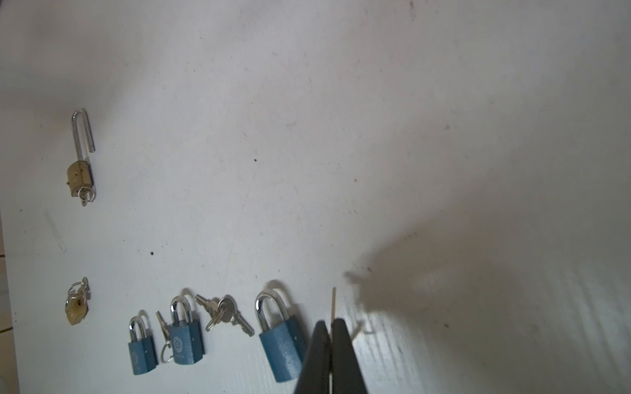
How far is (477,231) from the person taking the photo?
86 millimetres

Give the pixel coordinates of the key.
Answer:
(333, 302)

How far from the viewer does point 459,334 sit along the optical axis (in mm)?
91

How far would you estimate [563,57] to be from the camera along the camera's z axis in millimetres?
71

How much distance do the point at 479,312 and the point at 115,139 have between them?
30.6cm

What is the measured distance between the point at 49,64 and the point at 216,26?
0.341 m

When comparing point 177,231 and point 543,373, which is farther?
point 177,231

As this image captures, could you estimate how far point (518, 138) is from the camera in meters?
0.078

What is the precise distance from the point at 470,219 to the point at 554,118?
0.039m

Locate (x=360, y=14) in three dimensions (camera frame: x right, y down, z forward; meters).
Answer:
(0.020, -0.076, 0.107)

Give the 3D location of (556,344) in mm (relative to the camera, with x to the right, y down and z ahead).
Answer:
(79, 45, 75)

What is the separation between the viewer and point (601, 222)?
0.068m

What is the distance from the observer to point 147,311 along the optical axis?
0.222 m

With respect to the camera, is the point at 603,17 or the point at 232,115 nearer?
the point at 603,17

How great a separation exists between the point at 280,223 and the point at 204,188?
0.069 meters

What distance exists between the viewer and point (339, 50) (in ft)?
0.369

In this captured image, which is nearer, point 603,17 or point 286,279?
point 603,17

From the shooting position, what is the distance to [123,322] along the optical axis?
25.0 centimetres
